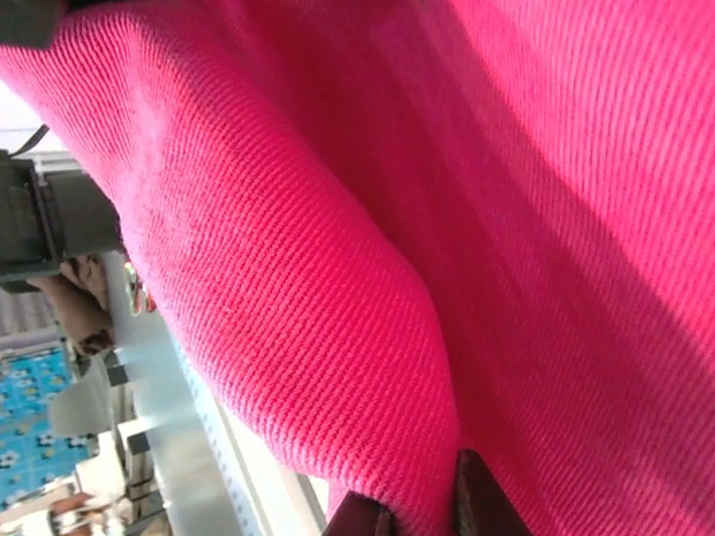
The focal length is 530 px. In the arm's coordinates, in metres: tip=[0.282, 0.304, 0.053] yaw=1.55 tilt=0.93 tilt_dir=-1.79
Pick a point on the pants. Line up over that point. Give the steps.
Pants: pixel (313, 284)
Spot straight below the gripper: (555, 413)
Gap right in the image ≈ -0.013 m
Gap up in the image ≈ 0.036 m
Image right, in the arm's axes = (cos(yaw), sin(yaw)) = (cos(1.55), sin(1.55)) = (0.021, 1.000)
Image up, in the arm's axes = (-sin(yaw), cos(yaw)) = (-1.000, 0.021)
Move = gap right × image right + gap up × image up = -0.013 × (0.021, 1.000) + 0.036 × (-1.000, 0.021) = (-0.036, -0.012) m
Goal = tip + move = (0.282, 0.304) + (-0.036, -0.012) = (0.246, 0.292) m
Length of the move = √((-0.036)² + (-0.012)²) = 0.038 m
Lined up to begin with (within 0.02 m)? 0.038 ≥ 0.02, so no
